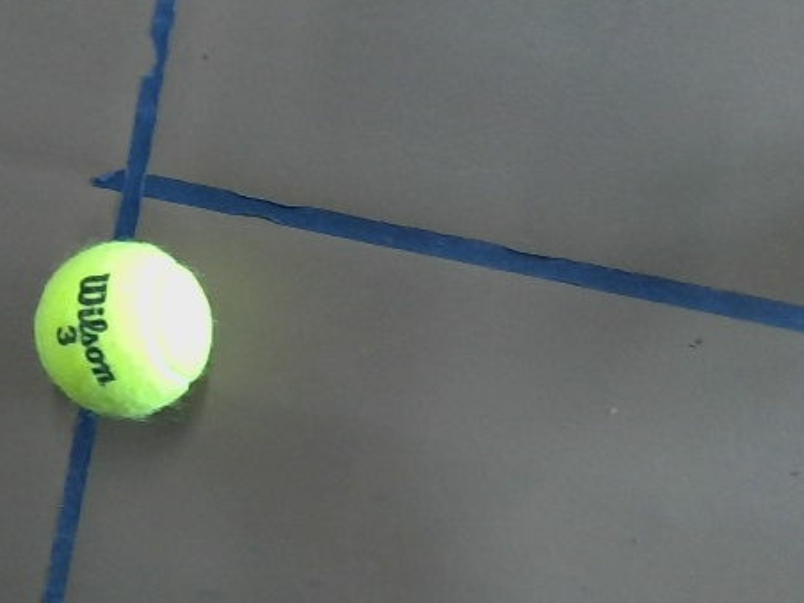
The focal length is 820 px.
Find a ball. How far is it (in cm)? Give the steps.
Location: (121, 322)
Endpoints: (61, 265), (185, 390)
Size in the image = sqrt((185 - 61)**2 + (390 - 265)**2) = 176 px
Real size ~ 6.7 cm
Distance from the camera = focal length * real size / size in the image = 820 * 6.7 / 176 = 31.2 cm
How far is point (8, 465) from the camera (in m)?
0.375
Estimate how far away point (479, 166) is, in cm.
33.6
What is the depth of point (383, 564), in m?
0.353
